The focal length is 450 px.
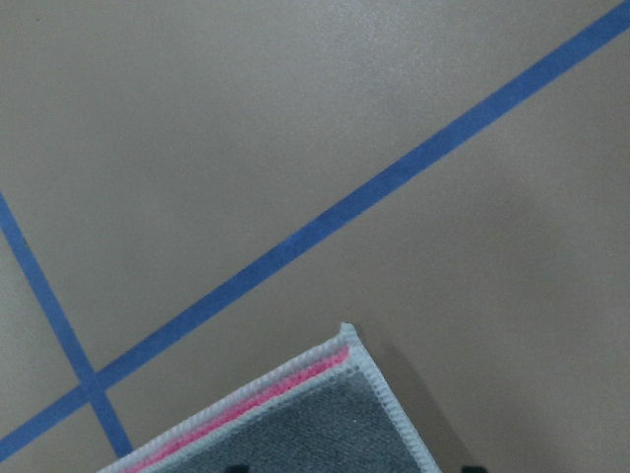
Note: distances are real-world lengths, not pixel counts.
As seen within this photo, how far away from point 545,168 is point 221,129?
0.477 ft

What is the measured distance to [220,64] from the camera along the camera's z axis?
22.2 centimetres

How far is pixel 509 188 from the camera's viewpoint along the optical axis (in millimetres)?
188

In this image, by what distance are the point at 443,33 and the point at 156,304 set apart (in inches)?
7.17

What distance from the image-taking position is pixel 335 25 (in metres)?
0.210

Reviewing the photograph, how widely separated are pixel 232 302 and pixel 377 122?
0.105m

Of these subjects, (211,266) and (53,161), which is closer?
(211,266)

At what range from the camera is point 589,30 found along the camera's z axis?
185 mm

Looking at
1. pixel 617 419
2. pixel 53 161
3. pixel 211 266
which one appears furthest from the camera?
pixel 53 161

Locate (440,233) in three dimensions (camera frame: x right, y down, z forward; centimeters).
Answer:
(5.3, -0.1, 19.3)

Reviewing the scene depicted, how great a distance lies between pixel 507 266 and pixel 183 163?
0.156m

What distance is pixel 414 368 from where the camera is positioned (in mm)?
192

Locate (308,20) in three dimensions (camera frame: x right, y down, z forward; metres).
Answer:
(-0.003, -0.101, 0.213)

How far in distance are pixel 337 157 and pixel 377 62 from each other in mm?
46

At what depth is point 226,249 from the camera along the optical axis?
215 mm

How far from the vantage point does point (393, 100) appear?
0.201 meters

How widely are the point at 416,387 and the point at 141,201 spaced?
0.157 m

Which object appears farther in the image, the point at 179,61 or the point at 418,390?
the point at 179,61

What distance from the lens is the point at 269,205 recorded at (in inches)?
8.31

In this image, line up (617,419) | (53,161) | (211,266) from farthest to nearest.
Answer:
(53,161) → (211,266) → (617,419)

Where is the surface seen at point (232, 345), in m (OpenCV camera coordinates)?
(-0.038, 0.051, 0.211)

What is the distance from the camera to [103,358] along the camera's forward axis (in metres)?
0.226

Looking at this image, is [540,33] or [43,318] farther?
[43,318]
